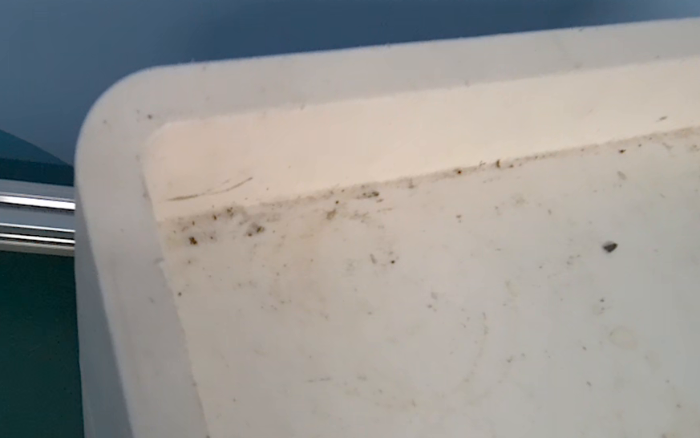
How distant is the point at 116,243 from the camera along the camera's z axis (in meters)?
0.093

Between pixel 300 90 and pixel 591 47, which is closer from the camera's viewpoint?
pixel 300 90

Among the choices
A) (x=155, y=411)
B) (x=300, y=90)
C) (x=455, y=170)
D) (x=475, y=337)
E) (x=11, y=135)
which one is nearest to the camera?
(x=155, y=411)

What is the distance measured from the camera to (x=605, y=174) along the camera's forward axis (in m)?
0.200

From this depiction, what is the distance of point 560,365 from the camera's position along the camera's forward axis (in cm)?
16.0

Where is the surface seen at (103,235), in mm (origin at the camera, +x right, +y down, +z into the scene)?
(-46, 3, 93)

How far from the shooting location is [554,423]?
5.95 inches

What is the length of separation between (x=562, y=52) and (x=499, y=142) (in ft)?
0.082

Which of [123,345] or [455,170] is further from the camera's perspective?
[455,170]

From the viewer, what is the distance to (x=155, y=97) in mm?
109

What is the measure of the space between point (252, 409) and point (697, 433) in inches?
4.90

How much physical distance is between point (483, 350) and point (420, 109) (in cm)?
6.0

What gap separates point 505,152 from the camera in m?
0.179

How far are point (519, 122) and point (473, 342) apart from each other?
0.060 meters

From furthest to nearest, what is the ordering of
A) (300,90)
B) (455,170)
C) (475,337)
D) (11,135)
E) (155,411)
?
(11,135) → (455,170) → (475,337) → (300,90) → (155,411)

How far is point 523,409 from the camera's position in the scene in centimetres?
14.9

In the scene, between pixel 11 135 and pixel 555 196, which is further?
pixel 11 135

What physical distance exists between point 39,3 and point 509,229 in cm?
22.8

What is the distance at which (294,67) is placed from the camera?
0.126 meters

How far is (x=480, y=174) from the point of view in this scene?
0.177 metres

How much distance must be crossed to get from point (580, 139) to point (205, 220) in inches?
4.91

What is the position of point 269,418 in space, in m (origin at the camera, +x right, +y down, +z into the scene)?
(-0.019, 0.043, 0.118)

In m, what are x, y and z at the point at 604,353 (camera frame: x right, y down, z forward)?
(0.066, 0.036, 0.168)
